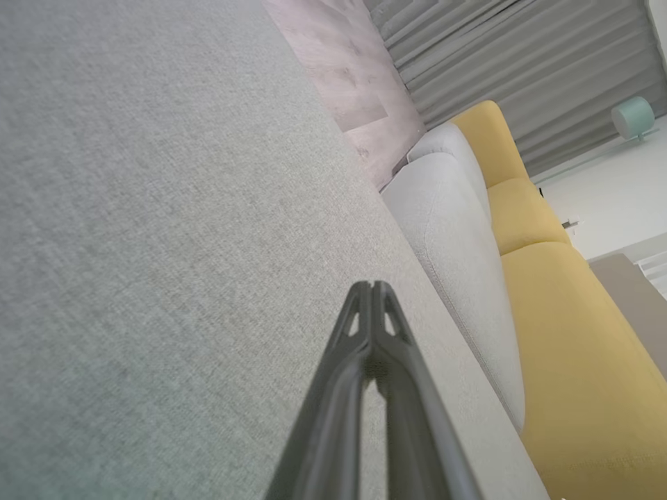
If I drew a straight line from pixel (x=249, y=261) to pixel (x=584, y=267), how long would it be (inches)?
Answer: 59.9
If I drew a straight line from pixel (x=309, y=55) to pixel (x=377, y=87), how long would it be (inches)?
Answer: 38.0
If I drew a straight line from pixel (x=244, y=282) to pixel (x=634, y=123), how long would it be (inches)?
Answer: 136.0
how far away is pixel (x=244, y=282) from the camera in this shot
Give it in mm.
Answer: 167
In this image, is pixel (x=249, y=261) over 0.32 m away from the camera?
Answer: Nope.
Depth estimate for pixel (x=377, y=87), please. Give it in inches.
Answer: 90.7
